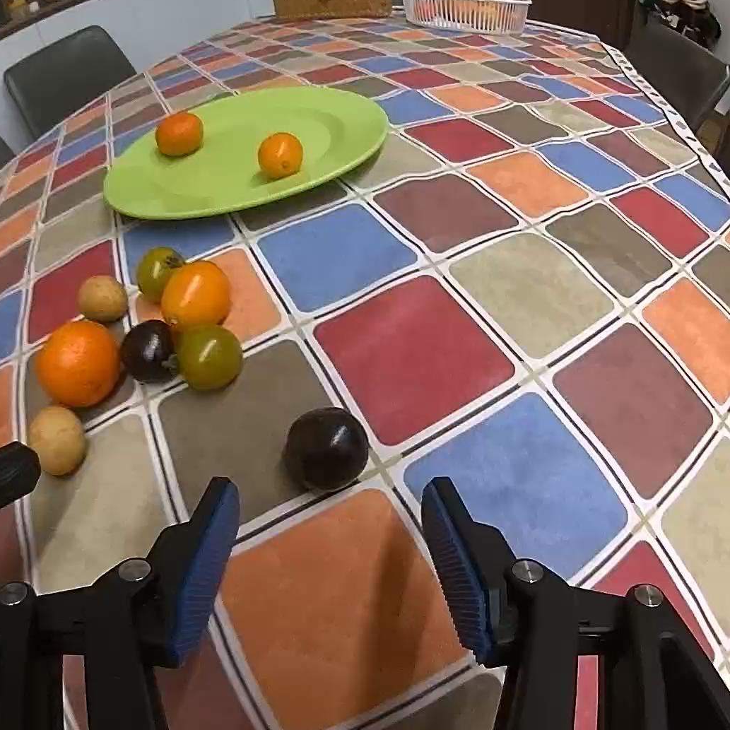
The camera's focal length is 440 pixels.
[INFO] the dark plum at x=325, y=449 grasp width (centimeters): 3.1
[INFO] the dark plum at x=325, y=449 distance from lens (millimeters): 139
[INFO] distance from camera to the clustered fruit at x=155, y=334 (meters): 0.176
